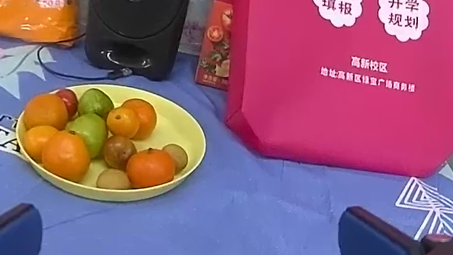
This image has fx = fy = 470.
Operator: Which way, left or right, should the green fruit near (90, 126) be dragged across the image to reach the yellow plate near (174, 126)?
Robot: Right
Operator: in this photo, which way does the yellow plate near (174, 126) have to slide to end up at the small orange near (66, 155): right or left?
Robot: Left
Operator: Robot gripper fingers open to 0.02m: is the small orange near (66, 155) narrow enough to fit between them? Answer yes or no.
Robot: No
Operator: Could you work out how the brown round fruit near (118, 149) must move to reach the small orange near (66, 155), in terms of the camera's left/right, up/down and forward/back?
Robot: 0.039m to the left, 0.002m down, 0.036m back
